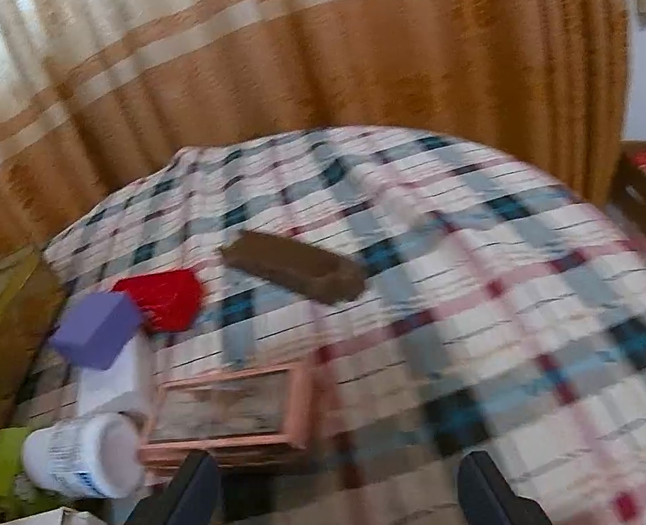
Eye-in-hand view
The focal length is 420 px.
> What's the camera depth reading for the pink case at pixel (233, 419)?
~5.7 inches
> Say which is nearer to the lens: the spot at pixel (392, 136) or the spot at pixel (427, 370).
The spot at pixel (427, 370)
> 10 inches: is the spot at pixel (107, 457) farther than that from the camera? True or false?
False
